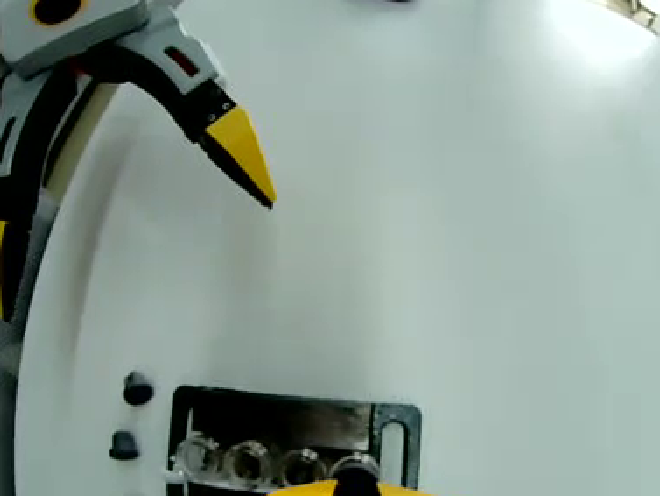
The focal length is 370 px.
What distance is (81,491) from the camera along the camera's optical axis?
16.0 centimetres

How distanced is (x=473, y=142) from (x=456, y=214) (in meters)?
0.071

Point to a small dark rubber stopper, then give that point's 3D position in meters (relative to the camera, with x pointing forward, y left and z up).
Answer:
(354, 470), at (0.120, -0.009, -0.082)

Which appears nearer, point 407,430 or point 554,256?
point 407,430

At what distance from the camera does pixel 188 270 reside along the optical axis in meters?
0.222

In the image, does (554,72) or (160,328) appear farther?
(554,72)

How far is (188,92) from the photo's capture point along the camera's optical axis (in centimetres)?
15.6

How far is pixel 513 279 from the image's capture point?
8.37 inches

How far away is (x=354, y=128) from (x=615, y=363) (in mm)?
249

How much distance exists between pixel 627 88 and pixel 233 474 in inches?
21.03

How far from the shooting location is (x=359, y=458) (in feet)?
0.427

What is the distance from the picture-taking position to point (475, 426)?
175mm

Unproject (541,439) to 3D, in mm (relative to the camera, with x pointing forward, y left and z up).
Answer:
(169, -123, -107)

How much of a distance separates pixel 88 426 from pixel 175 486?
0.074 meters

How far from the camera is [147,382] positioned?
0.615 feet

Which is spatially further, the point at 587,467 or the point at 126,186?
the point at 126,186

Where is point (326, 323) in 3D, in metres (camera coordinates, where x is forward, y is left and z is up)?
(0.205, 0.002, -0.042)

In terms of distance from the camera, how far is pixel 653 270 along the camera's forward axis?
21.3 cm
